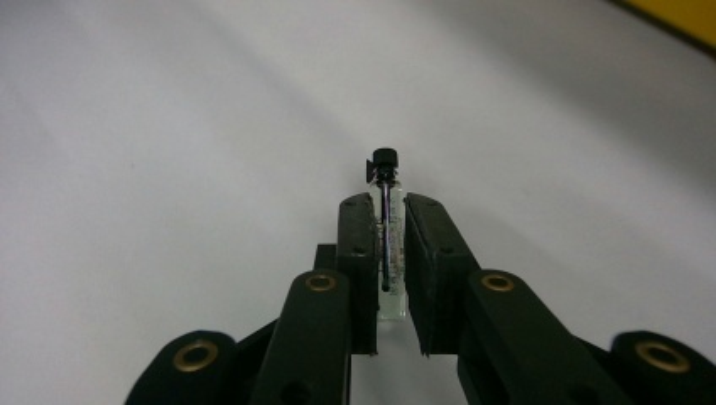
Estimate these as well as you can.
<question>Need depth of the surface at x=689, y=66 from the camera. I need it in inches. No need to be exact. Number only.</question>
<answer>6</answer>
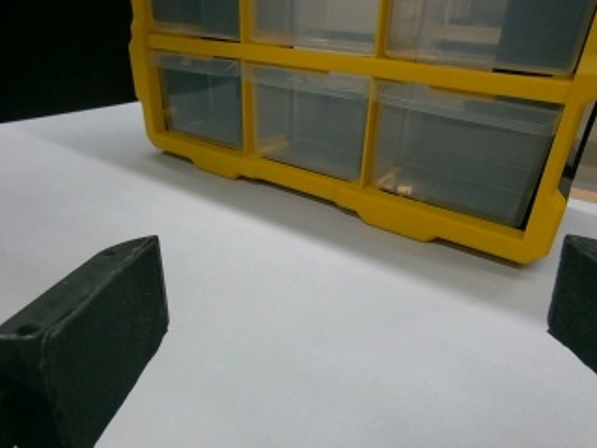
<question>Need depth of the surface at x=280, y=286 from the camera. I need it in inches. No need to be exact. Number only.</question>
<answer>10</answer>
